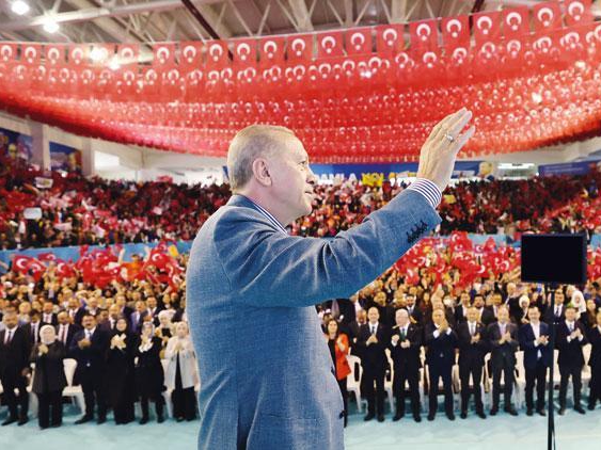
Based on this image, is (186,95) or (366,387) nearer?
(366,387)

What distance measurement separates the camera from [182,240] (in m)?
20.1

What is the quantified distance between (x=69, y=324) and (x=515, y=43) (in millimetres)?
7664

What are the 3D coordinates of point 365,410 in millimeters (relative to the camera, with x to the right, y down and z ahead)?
(905, 2569, 7035)

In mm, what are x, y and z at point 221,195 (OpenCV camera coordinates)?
(-3879, -1444, 25118)

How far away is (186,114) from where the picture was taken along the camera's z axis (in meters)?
12.9

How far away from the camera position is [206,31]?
598 inches

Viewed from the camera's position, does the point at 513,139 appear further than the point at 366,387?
Yes

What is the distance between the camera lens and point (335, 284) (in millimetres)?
996

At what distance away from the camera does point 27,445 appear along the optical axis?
20.1 feet

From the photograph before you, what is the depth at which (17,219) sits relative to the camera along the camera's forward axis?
15.1 metres

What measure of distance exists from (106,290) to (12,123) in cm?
1244

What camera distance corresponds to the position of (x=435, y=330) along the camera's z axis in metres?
6.68

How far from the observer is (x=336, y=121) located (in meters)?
13.6

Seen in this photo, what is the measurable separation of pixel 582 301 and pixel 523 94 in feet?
17.4

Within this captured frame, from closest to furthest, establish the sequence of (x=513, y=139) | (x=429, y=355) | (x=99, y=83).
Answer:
(x=429, y=355)
(x=99, y=83)
(x=513, y=139)

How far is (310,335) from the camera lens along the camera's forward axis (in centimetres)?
119

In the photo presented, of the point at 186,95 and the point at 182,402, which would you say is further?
the point at 186,95

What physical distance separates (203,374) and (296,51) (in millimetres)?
7306

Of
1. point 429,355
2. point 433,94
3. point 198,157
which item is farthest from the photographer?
point 198,157

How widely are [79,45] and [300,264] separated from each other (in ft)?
31.1

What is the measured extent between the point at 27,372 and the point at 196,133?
430 inches

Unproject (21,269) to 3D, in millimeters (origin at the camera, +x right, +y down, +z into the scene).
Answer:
(-6043, 961, 11190)
